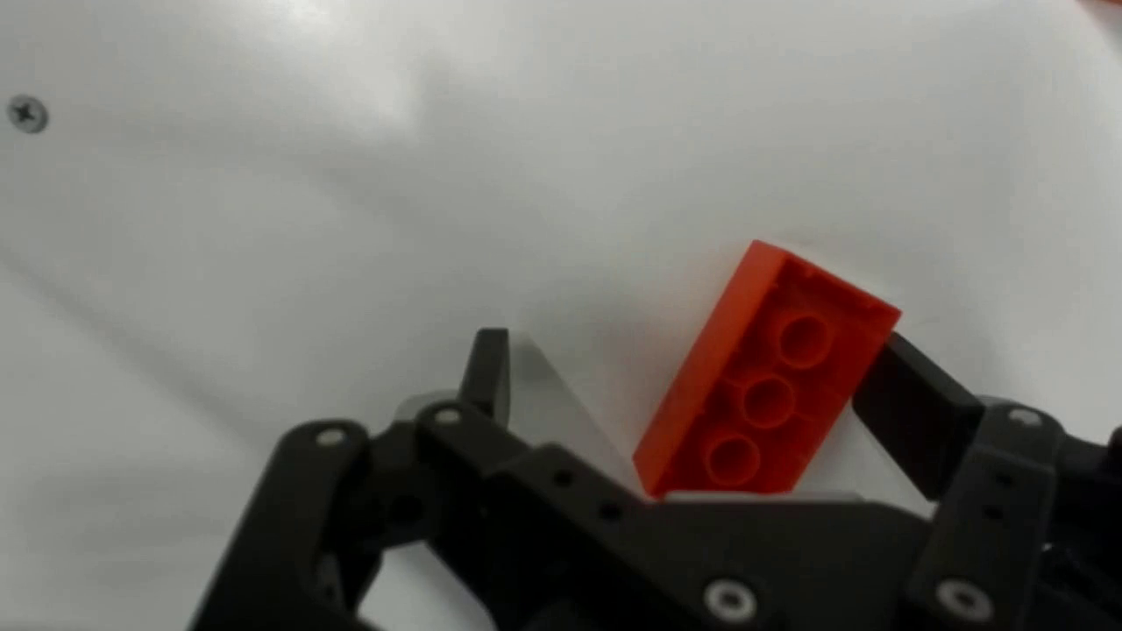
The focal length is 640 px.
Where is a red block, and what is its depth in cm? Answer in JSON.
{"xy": [766, 372], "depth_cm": 14.9}
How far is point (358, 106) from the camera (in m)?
0.15
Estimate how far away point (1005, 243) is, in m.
0.17
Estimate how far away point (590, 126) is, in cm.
15.3
